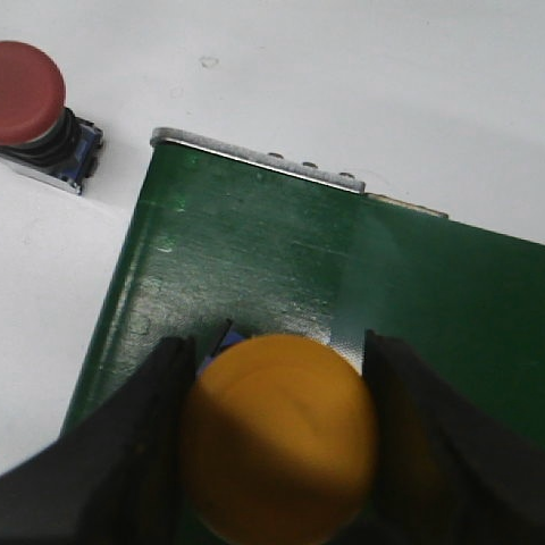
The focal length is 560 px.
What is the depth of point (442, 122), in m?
0.289
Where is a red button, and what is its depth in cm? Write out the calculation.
Location: (7, 87)
Endpoints: (7, 41), (7, 144)
Span in pixels = 144 − 41 = 103 px
Actual span ≈ 3.8 cm
Distance = focal length × actual span ÷ span in pixels = 560 × 3.8 ÷ 103 = 20.7 cm
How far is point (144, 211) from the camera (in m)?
0.200
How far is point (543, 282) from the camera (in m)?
0.205
